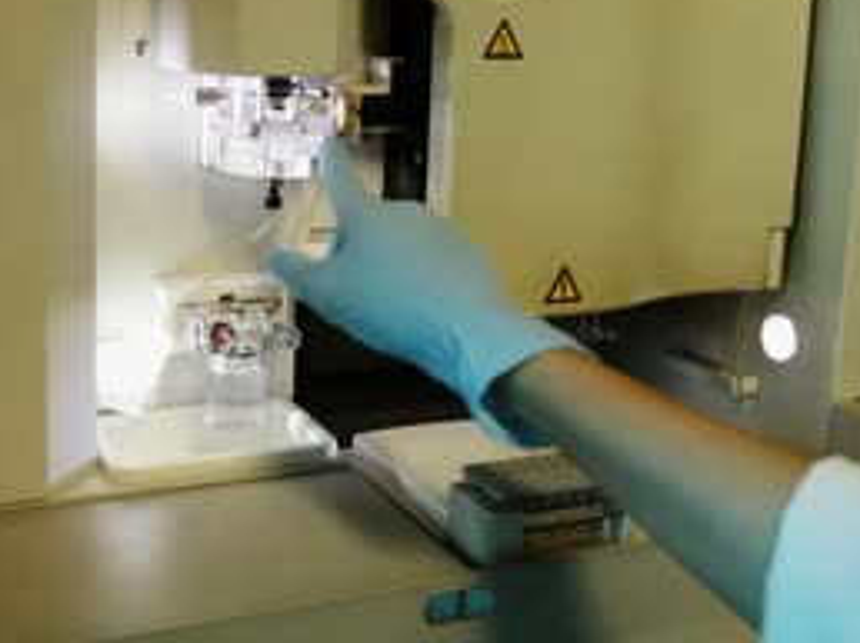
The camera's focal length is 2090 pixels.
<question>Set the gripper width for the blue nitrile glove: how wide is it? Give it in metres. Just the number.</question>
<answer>0.08</answer>
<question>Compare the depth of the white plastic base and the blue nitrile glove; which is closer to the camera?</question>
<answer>blue nitrile glove</answer>
